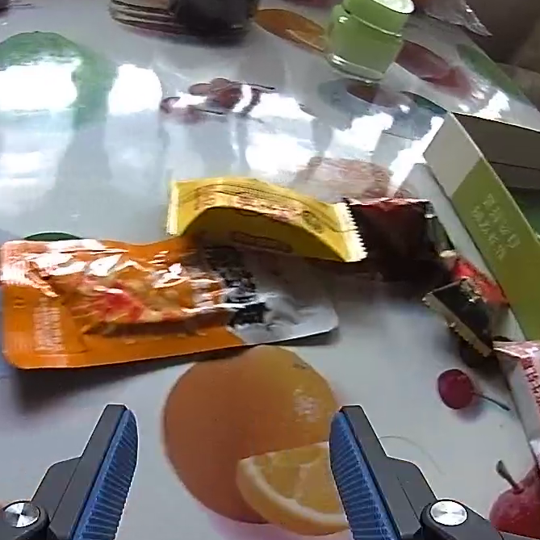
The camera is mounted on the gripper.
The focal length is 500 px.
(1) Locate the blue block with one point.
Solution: I can't answer that: there isn't a blue block in the photo.
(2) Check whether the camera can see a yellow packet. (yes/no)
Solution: Yes
